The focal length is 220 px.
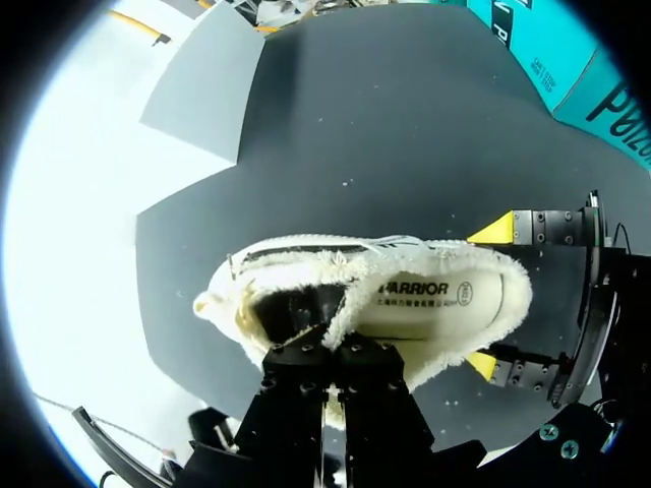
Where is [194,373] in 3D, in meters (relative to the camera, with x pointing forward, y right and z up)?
(0.265, -0.230, -0.209)

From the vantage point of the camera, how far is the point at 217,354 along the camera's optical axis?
239mm

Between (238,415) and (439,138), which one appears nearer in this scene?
(439,138)

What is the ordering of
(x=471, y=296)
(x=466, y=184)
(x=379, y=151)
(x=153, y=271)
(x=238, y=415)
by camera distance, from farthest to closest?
(x=153, y=271), (x=238, y=415), (x=379, y=151), (x=466, y=184), (x=471, y=296)

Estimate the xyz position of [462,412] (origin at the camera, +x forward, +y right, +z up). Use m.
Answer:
(0.138, 0.131, -0.163)

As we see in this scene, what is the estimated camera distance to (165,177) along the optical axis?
0.217 metres

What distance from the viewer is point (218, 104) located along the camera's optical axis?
18.5 cm

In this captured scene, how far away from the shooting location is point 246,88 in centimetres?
22.5

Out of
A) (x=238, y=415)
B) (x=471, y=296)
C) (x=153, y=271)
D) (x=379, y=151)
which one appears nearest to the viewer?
(x=471, y=296)

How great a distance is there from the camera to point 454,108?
14.8 cm

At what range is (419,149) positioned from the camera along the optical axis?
16.2 cm

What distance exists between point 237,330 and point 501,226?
176mm

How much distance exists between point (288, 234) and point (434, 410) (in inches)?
9.03

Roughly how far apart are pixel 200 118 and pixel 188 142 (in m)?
0.035

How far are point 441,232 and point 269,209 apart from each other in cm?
16.3

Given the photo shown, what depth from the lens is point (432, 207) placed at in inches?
6.26

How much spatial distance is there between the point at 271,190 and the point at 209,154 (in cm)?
8.6

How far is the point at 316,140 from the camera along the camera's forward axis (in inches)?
7.64

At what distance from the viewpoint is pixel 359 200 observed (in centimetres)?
18.0

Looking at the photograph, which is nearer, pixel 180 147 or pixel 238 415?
pixel 180 147

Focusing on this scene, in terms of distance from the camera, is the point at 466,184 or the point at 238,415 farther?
the point at 238,415

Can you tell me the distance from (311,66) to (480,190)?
24.4 centimetres

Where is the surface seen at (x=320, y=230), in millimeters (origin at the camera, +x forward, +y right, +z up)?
(191, -9, 17)
